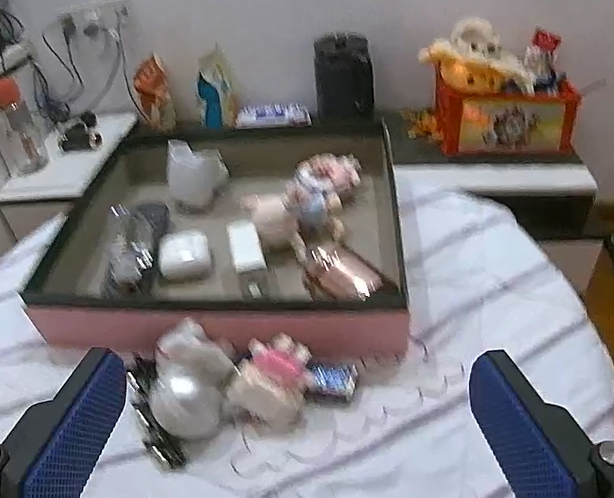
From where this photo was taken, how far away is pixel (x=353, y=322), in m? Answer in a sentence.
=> The camera is separated from pixel (x=353, y=322) by 0.300 m.
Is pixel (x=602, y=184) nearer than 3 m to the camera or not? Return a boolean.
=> true
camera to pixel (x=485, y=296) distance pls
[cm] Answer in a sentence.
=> Along the camera's viewing axis, pixel (x=485, y=296) is 34.9 cm out.
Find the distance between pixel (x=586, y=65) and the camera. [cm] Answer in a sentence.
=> Relative to the camera, pixel (x=586, y=65) sits at a depth of 110.1 cm.
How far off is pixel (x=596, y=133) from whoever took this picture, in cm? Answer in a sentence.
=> Seen from the camera, pixel (x=596, y=133) lies at a depth of 123.5 cm.
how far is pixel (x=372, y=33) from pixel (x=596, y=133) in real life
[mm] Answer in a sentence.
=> The direct distance between pixel (x=596, y=133) and pixel (x=372, y=33) works out to 739 mm.
